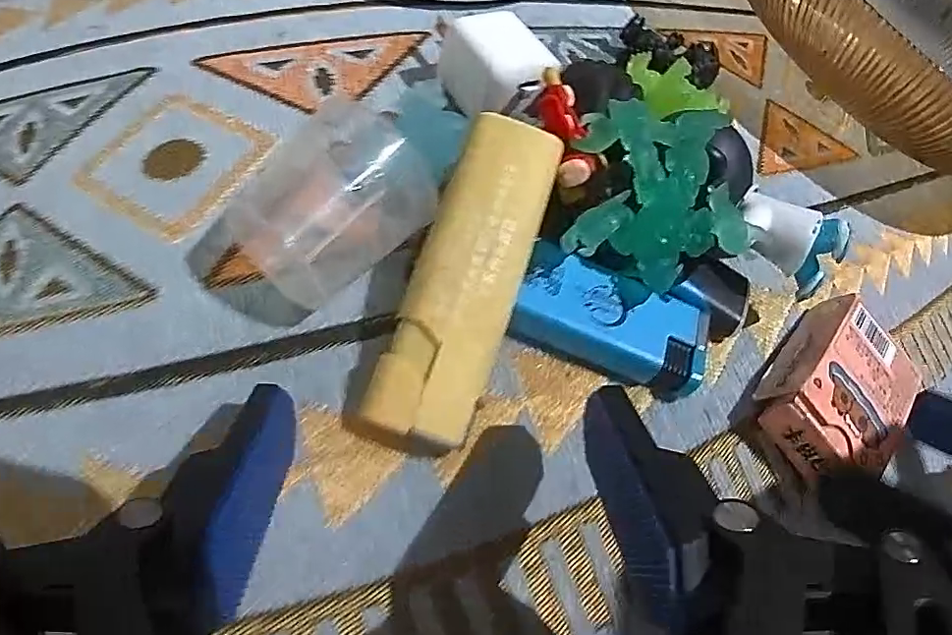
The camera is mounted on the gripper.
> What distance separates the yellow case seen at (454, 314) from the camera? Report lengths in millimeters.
Depth: 130 mm.
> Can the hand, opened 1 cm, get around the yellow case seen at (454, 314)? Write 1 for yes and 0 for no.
0
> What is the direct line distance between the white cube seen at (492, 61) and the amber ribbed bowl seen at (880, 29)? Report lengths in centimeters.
The distance is about 15.9 cm.
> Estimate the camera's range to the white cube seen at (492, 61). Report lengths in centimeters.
Its depth is about 17.3 cm.
